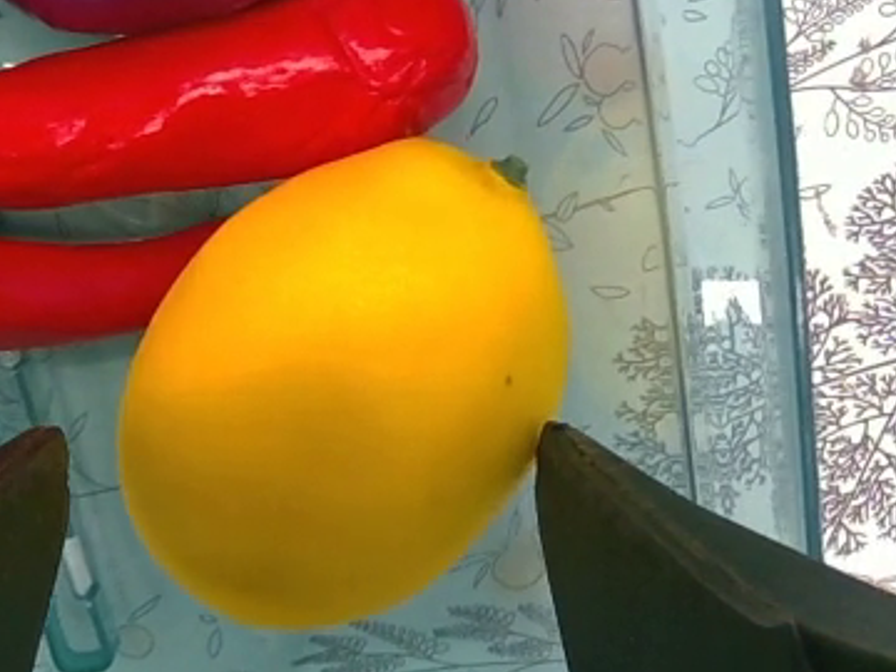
If a horizontal line swept down the image from its top edge, which would it touch first, the yellow lemon or the chili at <262, 93>?
=> The chili.
Would swinging the camera left bring the chili at <262, 93> closer to the middle of the image?
=> Yes.
To centre the chili at <262, 93> by extending the frame, which side should I extend, right or left?
=> Left.
